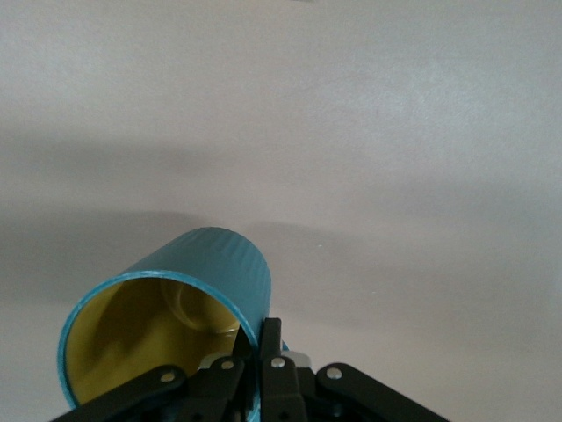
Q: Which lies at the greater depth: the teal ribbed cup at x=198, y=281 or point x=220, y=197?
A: Point x=220, y=197 is the farther one.
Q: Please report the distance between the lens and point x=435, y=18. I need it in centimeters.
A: Close to 25.3 cm.
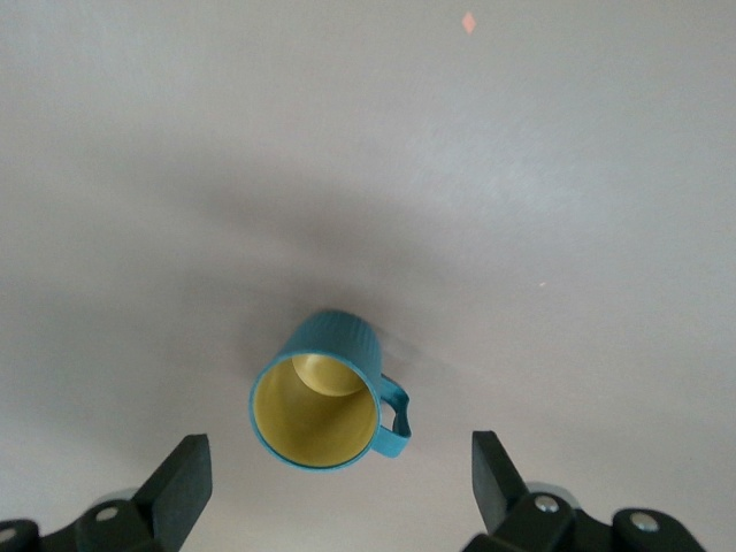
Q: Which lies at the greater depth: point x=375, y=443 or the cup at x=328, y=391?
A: The cup at x=328, y=391 is the farther one.
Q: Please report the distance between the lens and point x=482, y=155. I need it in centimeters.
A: Close to 31.8 cm.
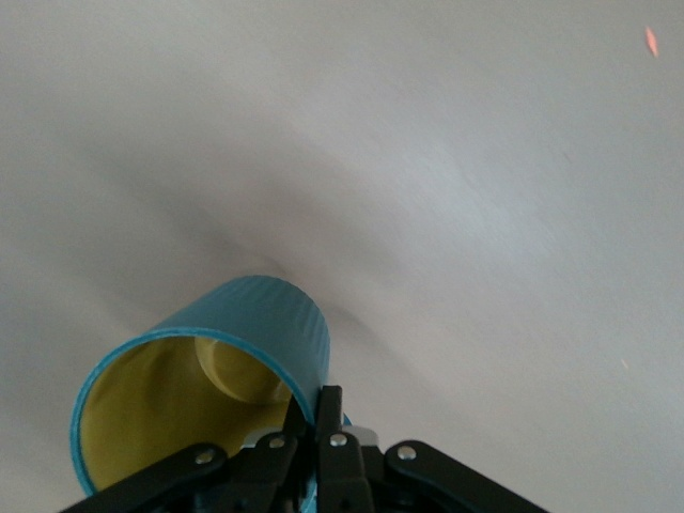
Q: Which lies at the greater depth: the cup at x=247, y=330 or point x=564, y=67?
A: Point x=564, y=67 is the farther one.
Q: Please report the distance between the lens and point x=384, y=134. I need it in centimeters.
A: Close to 24.1 cm.
